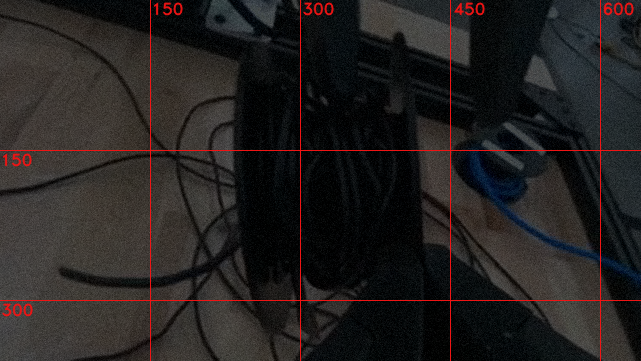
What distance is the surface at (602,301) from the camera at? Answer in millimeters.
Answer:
378 millimetres
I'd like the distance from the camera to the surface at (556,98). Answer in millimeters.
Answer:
527 millimetres
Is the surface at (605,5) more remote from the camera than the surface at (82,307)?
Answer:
yes
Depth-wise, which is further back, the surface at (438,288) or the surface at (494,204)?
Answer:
the surface at (494,204)
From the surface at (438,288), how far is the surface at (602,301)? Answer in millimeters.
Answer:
355 millimetres
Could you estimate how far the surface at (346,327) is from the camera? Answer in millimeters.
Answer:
70 millimetres
